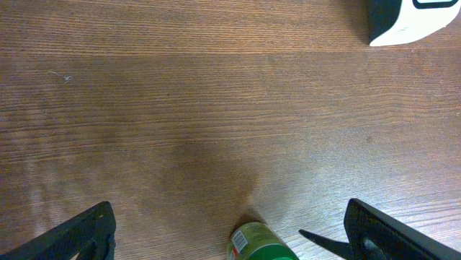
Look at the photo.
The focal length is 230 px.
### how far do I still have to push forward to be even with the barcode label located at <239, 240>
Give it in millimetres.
112

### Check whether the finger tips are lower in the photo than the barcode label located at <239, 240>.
no

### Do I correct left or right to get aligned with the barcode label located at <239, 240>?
right

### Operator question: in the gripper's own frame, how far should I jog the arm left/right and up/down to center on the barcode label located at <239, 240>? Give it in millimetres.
11 to the right / 157 down

